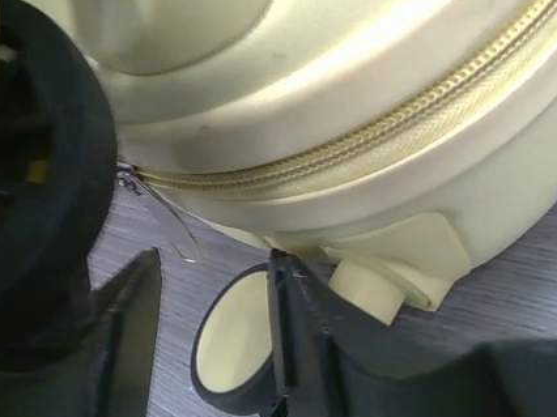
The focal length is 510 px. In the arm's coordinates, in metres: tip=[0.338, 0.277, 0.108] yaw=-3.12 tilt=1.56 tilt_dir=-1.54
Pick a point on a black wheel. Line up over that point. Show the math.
Black wheel: at (233, 379)
Going straight down, the gripper lands at: (271, 314)
Error right in the picture ≈ -0.015 m
Error up in the picture ≈ -0.019 m
Picture right, in the arm's axes = (cos(yaw), sin(yaw)) = (cos(-3.12), sin(-3.12)) = (-1.000, -0.022)
Picture up, in the arm's axes = (-sin(yaw), cos(yaw)) = (0.022, -1.000)
Move = error right * picture right + error up * picture up = -0.015 * (-1.000, -0.022) + (-0.019) * (0.022, -1.000) = (0.015, 0.019) m
New position = tip + move = (0.338, 0.277) + (0.015, 0.019) = (0.353, 0.296) m
Length of the move = sqrt(0.015^2 + 0.019^2) = 0.024 m
Lined up already (within 0.02 m)? 0.024 >= 0.02, so no
